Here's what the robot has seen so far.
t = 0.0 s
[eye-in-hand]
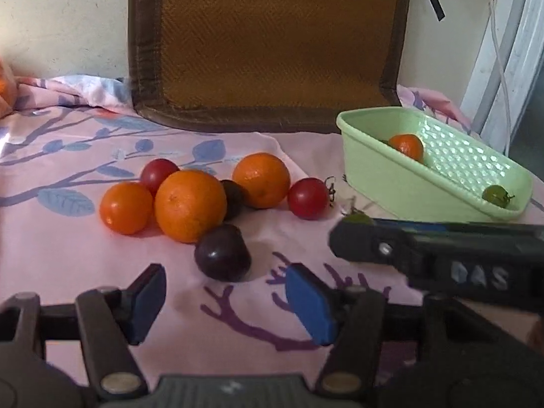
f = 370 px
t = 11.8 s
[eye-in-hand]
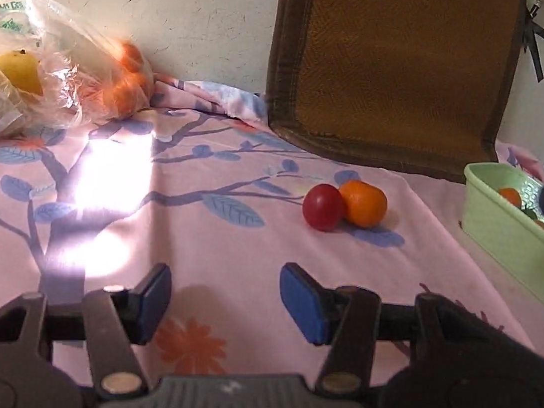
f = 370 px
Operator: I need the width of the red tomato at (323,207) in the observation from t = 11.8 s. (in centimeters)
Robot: 3.0 cm
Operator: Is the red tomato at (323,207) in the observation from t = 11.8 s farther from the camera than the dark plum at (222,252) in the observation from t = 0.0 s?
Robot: yes
